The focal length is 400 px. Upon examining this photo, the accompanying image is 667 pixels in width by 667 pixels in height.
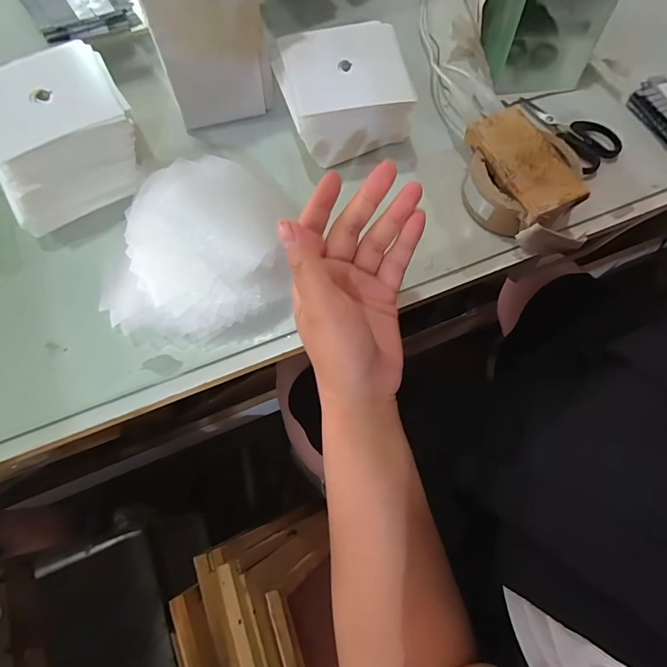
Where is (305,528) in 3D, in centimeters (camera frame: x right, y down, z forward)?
(-5.5, 38.0, 77.2)

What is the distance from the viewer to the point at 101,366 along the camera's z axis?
32.9cm

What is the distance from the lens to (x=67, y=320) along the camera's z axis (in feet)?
1.13

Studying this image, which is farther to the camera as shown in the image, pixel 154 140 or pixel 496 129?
pixel 154 140

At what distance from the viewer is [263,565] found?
0.58 m

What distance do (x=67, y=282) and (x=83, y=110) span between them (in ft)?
0.47

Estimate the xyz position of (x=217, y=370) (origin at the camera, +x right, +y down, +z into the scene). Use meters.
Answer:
(-0.097, 0.031, 0.333)

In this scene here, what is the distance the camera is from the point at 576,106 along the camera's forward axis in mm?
426

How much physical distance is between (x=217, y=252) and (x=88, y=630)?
0.52 meters

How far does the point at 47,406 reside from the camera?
0.32 meters

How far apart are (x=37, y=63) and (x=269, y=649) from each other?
66.3cm

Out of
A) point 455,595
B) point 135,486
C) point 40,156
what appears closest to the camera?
point 455,595

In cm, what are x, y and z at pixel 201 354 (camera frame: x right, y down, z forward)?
(-11.0, 1.8, 33.3)

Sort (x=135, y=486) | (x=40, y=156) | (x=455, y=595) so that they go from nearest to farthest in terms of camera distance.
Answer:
1. (x=455, y=595)
2. (x=40, y=156)
3. (x=135, y=486)

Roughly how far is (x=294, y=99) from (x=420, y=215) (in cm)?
16.3

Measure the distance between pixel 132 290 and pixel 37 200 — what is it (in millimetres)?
107

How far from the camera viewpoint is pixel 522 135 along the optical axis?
35.1cm

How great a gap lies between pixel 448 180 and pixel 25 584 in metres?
0.68

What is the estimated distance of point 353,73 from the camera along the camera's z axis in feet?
1.13

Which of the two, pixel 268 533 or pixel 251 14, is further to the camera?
pixel 268 533

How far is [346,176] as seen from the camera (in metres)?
0.40

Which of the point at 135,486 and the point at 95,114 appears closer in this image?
the point at 95,114

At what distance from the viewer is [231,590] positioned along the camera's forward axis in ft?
1.67
